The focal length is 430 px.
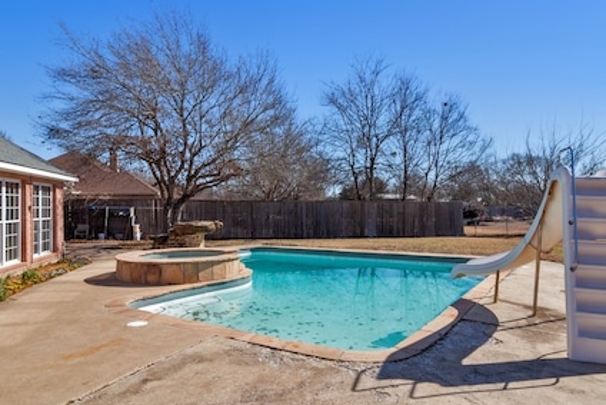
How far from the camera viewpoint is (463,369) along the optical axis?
12.9 ft

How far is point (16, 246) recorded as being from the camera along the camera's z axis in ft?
32.7

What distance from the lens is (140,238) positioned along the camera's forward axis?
1917cm

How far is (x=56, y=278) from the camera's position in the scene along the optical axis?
9248 millimetres

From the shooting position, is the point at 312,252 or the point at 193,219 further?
the point at 193,219

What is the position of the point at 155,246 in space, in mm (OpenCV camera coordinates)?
(-4981, 1520, 14653)

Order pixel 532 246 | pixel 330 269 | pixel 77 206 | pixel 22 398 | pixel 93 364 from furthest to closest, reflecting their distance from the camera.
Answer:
pixel 77 206 > pixel 330 269 > pixel 532 246 > pixel 93 364 > pixel 22 398

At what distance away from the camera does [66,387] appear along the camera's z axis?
3.54 meters

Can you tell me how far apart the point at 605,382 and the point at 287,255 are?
11.5 metres

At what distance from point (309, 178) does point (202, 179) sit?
34.5 ft

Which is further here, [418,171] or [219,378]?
[418,171]

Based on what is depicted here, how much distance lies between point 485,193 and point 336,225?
68.7 ft

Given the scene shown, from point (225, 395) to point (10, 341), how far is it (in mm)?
3131

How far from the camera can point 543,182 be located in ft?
71.0

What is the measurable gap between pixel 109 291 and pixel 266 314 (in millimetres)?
2889

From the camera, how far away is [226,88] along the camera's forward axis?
16.0m

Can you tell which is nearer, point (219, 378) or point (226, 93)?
point (219, 378)

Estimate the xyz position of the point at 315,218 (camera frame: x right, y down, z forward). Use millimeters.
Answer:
(590, 782, 20620)

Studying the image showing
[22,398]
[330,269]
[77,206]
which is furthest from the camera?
[77,206]

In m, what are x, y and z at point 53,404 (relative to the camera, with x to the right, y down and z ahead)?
(-1.89, 1.53, 3.22)

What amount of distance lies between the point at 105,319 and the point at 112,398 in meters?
2.70

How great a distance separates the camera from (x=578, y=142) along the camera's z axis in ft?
65.3

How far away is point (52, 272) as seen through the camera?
32.1 feet
